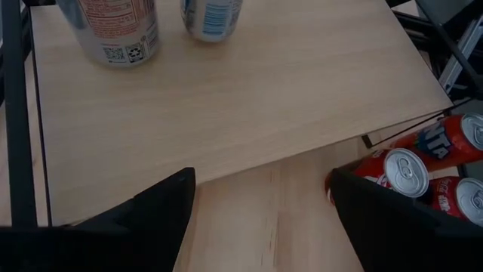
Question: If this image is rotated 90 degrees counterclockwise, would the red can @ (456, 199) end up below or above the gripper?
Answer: above

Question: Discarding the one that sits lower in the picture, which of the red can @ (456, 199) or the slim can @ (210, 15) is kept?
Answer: the slim can

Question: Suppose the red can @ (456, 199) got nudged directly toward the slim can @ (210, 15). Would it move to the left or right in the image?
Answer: left

